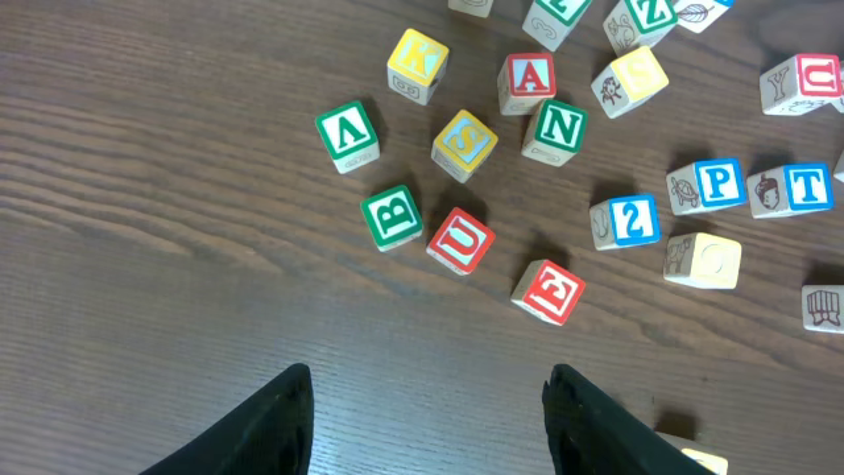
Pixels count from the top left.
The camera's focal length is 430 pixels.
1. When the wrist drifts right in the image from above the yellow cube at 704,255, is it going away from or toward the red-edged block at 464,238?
Away from
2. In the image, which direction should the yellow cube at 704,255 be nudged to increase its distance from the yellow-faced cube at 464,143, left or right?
Right
